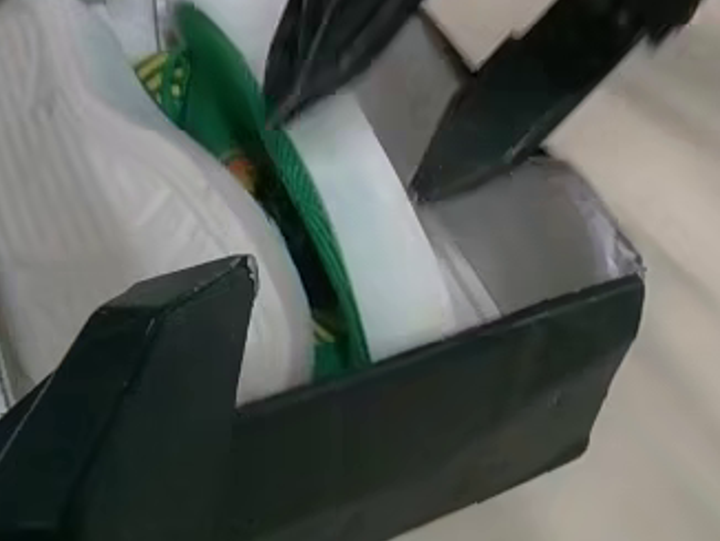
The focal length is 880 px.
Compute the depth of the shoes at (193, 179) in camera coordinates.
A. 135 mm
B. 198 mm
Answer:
B
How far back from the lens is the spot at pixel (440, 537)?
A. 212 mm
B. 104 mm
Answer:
A
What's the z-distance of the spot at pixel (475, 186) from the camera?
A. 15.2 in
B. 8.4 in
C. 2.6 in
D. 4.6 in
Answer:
B
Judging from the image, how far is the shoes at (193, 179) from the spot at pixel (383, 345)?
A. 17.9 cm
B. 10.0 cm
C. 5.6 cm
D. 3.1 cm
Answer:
C
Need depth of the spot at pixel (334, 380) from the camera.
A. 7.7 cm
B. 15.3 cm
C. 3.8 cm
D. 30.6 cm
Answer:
B
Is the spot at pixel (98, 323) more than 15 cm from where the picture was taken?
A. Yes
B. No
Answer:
B
